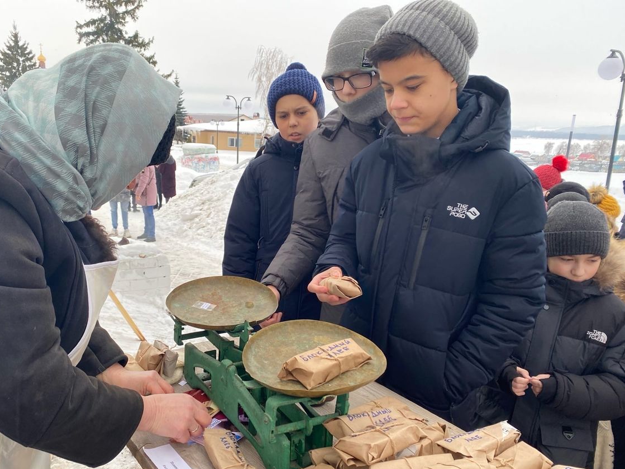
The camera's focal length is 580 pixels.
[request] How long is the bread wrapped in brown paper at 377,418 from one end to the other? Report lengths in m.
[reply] 0.2 m
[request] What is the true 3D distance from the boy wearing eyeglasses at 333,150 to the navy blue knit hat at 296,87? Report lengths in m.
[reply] 0.3 m
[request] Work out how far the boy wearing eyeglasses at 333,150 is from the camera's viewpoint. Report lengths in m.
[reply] 1.6 m
